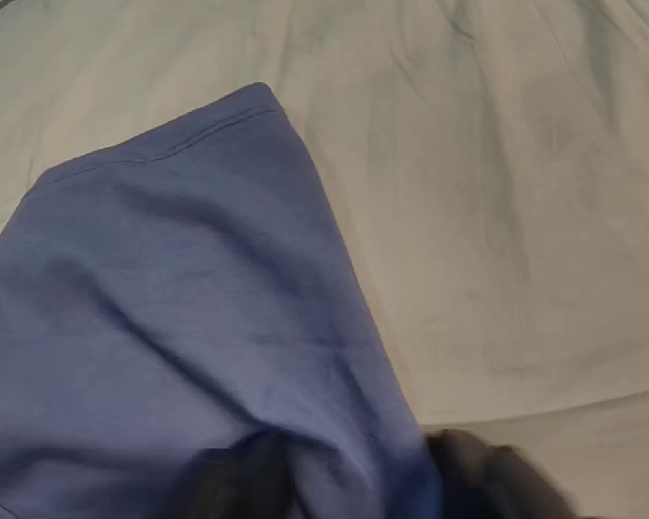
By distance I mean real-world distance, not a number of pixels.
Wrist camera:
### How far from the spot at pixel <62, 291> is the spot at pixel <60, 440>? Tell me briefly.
Just about 0.060 m.

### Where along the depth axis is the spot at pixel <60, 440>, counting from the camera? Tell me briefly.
Depth: 0.109 m.

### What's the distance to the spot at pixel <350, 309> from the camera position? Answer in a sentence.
It's about 0.115 m away.

